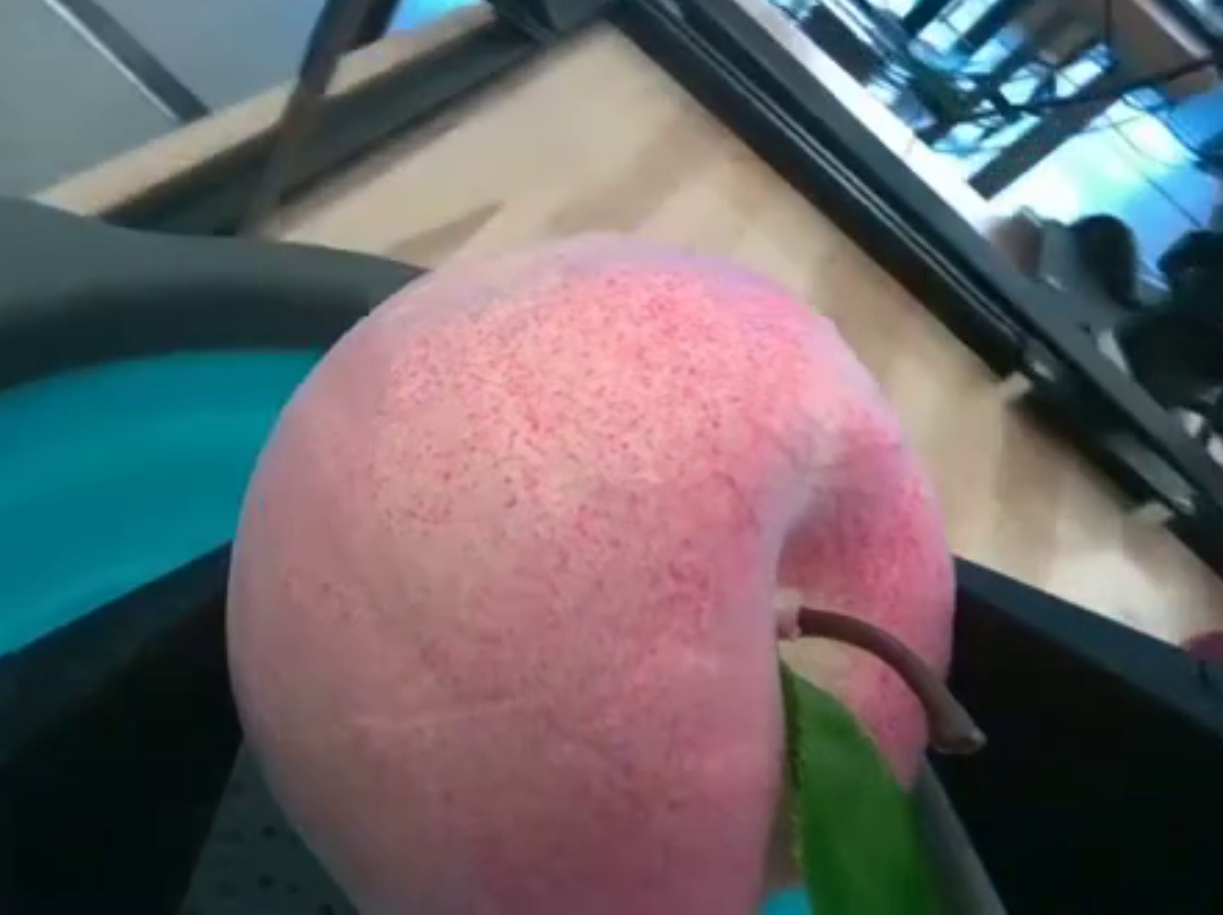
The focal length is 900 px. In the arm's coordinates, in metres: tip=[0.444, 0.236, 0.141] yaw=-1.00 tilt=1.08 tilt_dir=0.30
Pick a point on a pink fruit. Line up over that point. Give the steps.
Pink fruit: at (569, 583)
Spot straight below the gripper: (591, 582)
Error right in the picture: about -0.021 m
Error up in the picture: about -0.020 m
Picture right, in the arm's axes = (cos(yaw), sin(yaw)) = (cos(-1.00), sin(-1.00)) = (0.540, -0.841)
Picture up, in the arm's axes = (-sin(yaw), cos(yaw)) = (0.841, 0.540)
Move = error right * picture right + error up * picture up = -0.021 * (0.540, -0.841) + (-0.020) * (0.841, 0.540) = (-0.028, 0.007) m
Target = tip + move = (0.444, 0.236) + (-0.028, 0.007) = (0.416, 0.243) m
Distance to move = sqrt((-0.028)^2 + 0.007^2) = 0.029 m
Lined up to begin with (within 0.02 m)? 0.029 >= 0.02, so no
